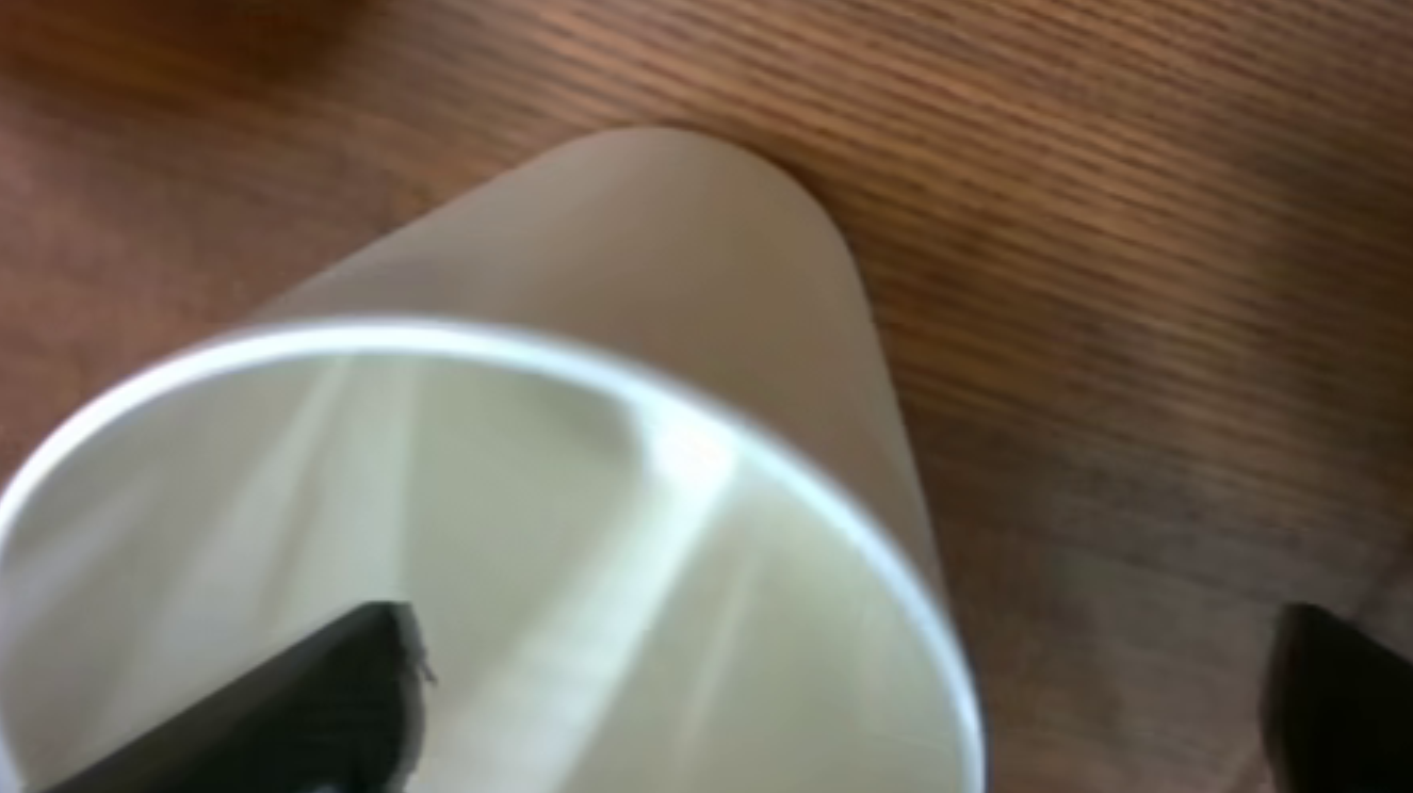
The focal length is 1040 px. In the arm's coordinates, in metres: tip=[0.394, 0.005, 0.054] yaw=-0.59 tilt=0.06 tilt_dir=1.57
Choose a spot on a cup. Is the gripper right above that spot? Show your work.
Cup: pixel (545, 430)
Where the gripper would land: (856, 339)
Gap right in the picture ~ -0.045 m
Gap up in the picture ~ -0.011 m
Picture right, in the arm's axes = (cos(yaw), sin(yaw)) = (cos(-0.59), sin(-0.59)) = (0.831, -0.556)
Picture up, in the arm's axes = (-sin(yaw), cos(yaw)) = (0.556, 0.831)
Move = gap right * picture right + gap up * picture up = -0.045 * (0.831, -0.556) + (-0.011) * (0.556, 0.831) = (-0.044, 0.016) m
Target = tip + move = (0.394, 0.005) + (-0.044, 0.016) = (0.350, 0.021) m
Length of the move = sqrt((-0.044)**2 + 0.016**2) = 0.047 m
Lined up (within 0.02 m)? 0.047 >= 0.02, so no
